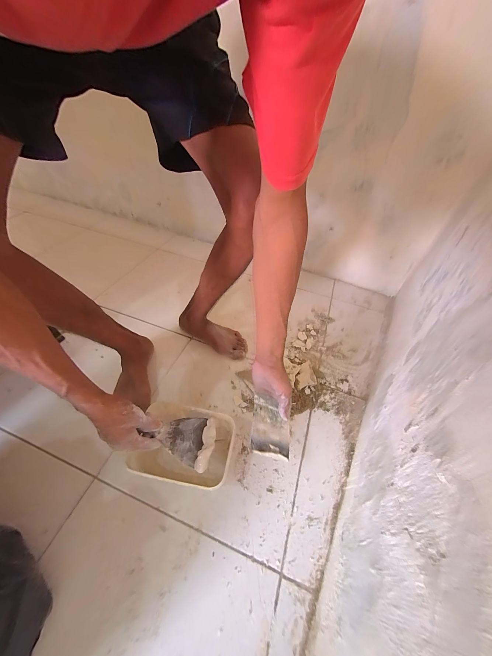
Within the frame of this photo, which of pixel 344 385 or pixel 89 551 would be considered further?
pixel 344 385

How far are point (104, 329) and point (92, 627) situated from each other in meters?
0.490

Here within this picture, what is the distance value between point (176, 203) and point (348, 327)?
0.934m

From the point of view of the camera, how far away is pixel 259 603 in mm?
378

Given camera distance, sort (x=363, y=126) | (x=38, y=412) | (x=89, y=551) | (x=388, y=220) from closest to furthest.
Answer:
(x=89, y=551) < (x=38, y=412) < (x=363, y=126) < (x=388, y=220)

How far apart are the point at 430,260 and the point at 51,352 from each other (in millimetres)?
952

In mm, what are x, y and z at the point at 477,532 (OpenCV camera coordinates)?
(197, 175, 195)

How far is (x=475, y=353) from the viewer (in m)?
0.304

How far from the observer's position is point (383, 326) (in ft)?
2.773

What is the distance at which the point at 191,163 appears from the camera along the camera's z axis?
48.0cm

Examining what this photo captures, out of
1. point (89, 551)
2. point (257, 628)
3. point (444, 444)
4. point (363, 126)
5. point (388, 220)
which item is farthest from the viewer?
point (388, 220)

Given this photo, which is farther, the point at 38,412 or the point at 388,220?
the point at 388,220

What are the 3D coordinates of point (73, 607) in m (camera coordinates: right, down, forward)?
(-0.274, 0.445, 0.363)

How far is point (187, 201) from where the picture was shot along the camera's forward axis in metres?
1.032

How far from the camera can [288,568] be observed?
409 mm

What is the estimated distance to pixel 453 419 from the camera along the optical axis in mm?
281

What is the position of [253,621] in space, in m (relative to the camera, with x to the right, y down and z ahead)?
(0.012, 0.469, 0.365)

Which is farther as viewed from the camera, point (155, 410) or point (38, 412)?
point (38, 412)

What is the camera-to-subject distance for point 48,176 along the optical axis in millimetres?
1190

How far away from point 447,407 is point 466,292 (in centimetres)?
23.3

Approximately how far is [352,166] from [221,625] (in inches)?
44.41

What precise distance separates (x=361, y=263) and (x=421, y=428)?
75.0cm

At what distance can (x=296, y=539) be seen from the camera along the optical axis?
1.425ft
